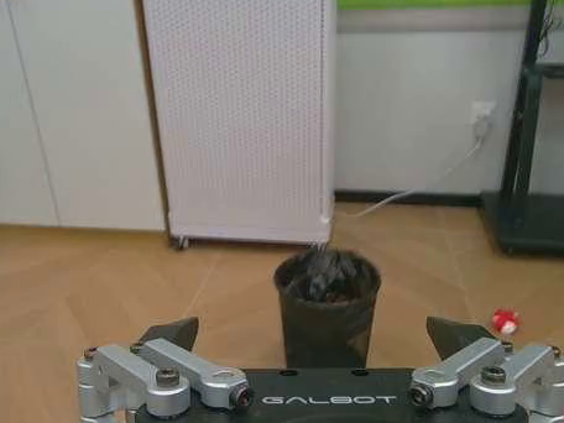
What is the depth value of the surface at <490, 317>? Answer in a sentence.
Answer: It's roughly 1.36 m from the lens.
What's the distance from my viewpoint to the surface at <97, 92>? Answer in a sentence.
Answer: It's 1.57 m away.
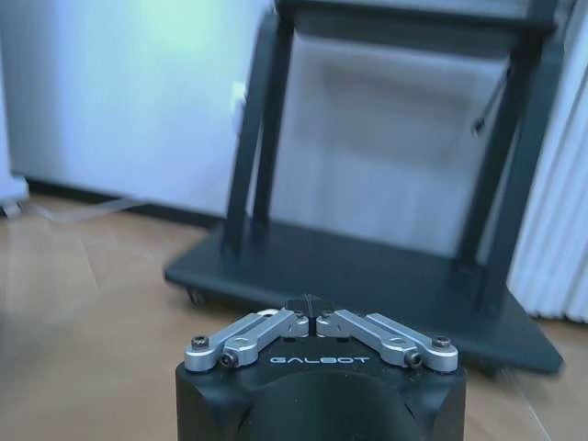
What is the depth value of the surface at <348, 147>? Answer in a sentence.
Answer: It's roughly 0.99 m from the lens.
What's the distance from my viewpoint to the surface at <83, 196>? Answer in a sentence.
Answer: It's 1.17 m away.
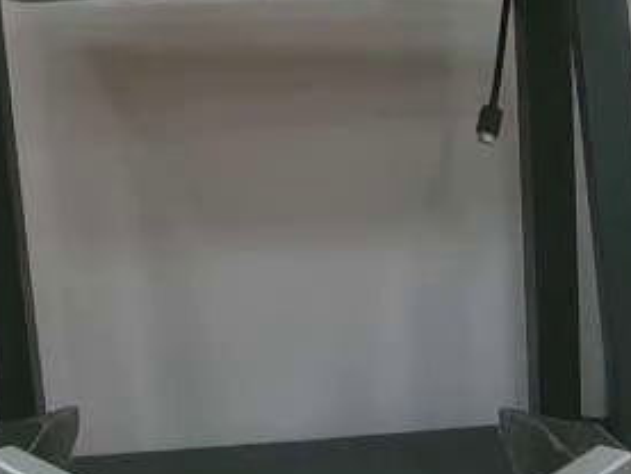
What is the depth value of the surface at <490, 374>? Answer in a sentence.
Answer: It's roughly 1.04 m from the lens.
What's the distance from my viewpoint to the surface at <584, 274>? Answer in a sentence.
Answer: It's 0.88 m away.
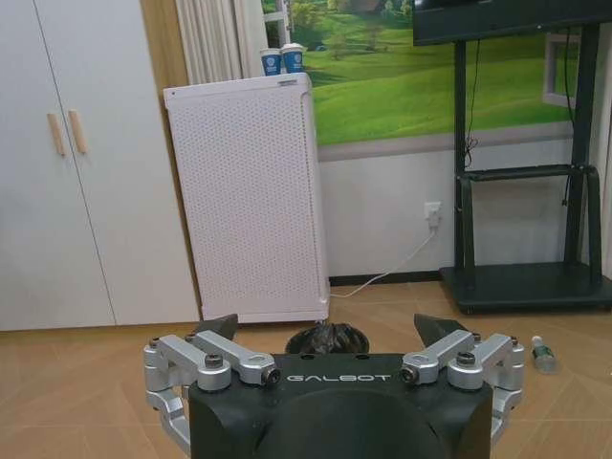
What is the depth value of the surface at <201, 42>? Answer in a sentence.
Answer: It's roughly 1.72 m from the lens.
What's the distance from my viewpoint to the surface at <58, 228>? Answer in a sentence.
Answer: It's 1.64 m away.
